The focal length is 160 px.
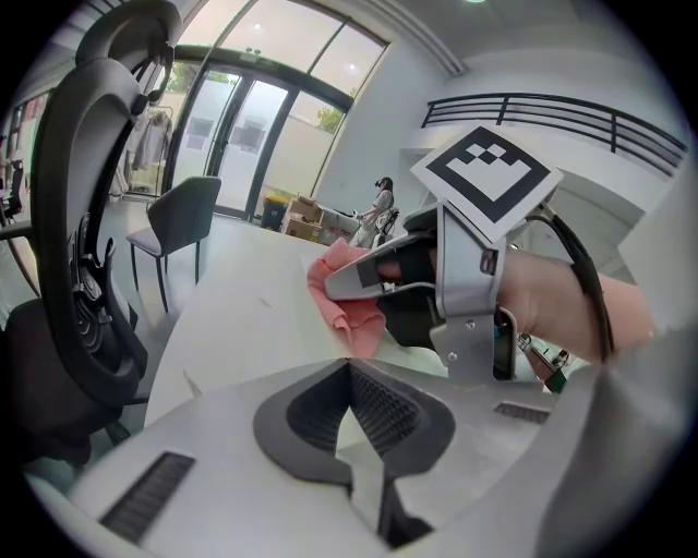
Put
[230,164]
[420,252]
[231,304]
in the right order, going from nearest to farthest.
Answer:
1. [420,252]
2. [231,304]
3. [230,164]

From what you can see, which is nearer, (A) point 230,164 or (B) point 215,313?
(B) point 215,313

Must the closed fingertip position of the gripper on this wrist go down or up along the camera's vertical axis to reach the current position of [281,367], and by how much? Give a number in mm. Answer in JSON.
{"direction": "down", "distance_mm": 31}

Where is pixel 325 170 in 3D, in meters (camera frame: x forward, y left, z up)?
(2.510, 0.382, 1.871)

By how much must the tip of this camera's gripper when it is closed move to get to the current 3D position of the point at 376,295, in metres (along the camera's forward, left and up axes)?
(0.020, -0.015, 0.040)

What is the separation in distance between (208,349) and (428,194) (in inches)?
177.61

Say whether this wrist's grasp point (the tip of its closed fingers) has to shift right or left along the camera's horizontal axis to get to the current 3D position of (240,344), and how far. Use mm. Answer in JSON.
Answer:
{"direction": "left", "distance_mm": 114}

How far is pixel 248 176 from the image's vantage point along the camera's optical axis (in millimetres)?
2259

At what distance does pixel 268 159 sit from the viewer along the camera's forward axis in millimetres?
2238

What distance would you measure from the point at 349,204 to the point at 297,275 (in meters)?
3.046

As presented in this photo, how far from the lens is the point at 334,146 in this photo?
2383mm

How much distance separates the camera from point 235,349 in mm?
133

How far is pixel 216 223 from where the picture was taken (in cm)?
208.7

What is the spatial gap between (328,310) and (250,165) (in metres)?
3.224

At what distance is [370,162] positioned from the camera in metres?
2.676

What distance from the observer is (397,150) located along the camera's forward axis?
8.827ft

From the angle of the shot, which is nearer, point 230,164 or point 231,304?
point 231,304

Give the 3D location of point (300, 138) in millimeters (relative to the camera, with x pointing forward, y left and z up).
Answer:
(2261, 812, 2415)

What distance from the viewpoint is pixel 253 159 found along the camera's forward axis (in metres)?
2.146

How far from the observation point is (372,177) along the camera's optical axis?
2.841 meters

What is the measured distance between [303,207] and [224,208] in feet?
4.846

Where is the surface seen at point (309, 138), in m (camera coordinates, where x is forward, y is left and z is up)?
(2.313, 0.672, 2.449)

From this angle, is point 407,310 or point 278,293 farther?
point 278,293

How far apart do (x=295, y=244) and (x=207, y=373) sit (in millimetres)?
384

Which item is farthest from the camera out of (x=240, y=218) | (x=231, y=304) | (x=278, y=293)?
(x=240, y=218)

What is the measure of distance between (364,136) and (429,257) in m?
3.395

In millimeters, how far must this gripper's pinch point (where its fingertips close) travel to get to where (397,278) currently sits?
64
